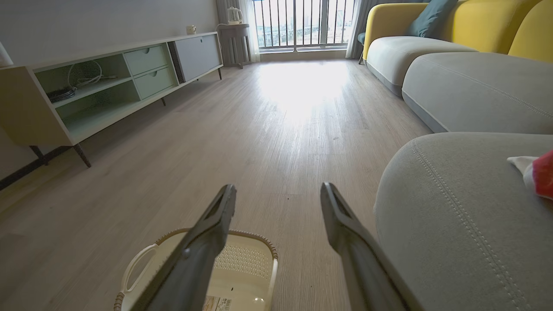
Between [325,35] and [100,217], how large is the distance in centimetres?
383.0

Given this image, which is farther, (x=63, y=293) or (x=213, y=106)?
(x=213, y=106)

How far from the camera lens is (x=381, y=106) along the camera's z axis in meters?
1.522

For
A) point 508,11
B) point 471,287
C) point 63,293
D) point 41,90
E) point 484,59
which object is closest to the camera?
point 471,287

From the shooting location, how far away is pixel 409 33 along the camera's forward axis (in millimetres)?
2219

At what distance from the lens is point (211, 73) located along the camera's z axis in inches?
113.49

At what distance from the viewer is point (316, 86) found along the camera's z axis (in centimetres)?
208.3

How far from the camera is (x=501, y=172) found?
305 millimetres

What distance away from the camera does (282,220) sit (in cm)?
72.6

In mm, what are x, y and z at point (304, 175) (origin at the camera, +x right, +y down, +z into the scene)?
(124, 91, 924)

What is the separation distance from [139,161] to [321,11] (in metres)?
3.534

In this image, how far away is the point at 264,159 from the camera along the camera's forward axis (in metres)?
1.057

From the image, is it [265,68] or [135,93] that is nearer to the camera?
[135,93]

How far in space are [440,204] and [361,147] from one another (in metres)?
0.795

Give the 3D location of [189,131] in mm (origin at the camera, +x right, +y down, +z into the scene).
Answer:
(-565, -149, 1400)

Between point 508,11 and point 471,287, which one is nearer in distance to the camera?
point 471,287

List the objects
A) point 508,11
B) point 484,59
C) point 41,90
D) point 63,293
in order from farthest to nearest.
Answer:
point 508,11 → point 484,59 → point 41,90 → point 63,293

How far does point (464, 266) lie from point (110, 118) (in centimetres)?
154.5

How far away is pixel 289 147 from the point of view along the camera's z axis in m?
1.137

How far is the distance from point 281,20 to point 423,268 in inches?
153.68

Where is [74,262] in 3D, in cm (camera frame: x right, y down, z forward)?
(-63.0, 33.8, 64.4)

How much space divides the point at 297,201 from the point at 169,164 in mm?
700

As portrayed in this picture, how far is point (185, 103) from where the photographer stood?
6.368 ft
